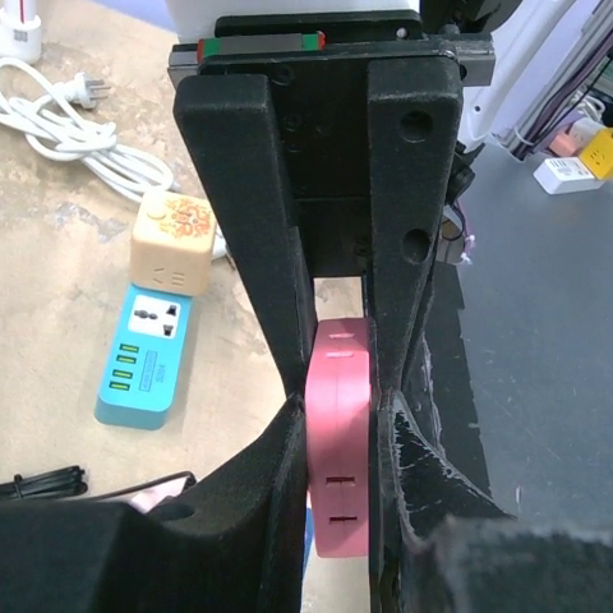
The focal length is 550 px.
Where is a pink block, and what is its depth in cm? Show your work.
Location: (339, 370)
Edge pixels: (337, 319), (337, 557)
Span in pixels = 557 − 319 = 238 px
Actual span ≈ 6.4 cm
Distance = focal length × actual span ÷ span in pixels = 550 × 6.4 ÷ 238 = 14.8 cm
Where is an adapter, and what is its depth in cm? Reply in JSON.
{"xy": [136, 395], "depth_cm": 37.9}
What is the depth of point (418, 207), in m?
0.13
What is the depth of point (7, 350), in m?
0.39
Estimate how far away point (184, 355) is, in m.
0.45
